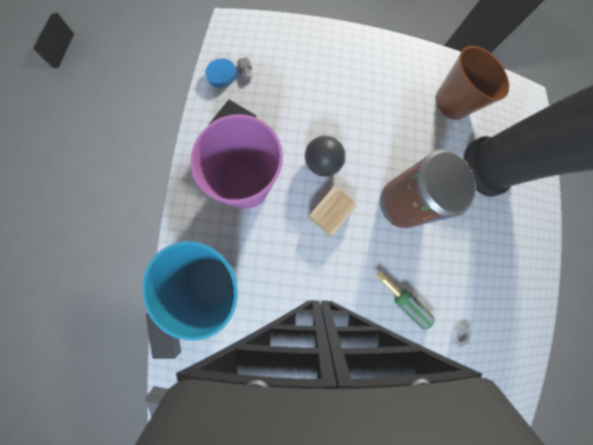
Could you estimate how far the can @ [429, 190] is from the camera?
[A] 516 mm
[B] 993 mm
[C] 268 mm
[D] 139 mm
[C] 268 mm
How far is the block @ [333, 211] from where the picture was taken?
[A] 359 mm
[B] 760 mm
[A] 359 mm
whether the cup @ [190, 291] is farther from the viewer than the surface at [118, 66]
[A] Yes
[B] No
[B] No
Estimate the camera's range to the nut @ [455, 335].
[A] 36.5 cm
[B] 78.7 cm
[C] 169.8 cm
[A] 36.5 cm
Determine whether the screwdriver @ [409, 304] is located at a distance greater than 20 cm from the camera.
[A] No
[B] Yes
[B] Yes
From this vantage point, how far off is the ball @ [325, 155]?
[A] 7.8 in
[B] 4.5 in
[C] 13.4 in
[C] 13.4 in
